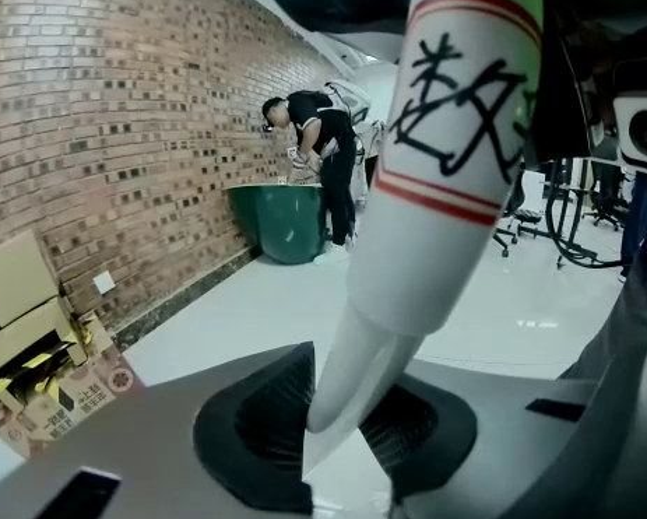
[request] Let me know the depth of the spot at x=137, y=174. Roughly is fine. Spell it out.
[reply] thirty-four inches
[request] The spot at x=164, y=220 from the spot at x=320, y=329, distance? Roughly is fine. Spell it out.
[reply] forty-four inches
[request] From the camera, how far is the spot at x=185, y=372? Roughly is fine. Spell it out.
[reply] thirty-three inches
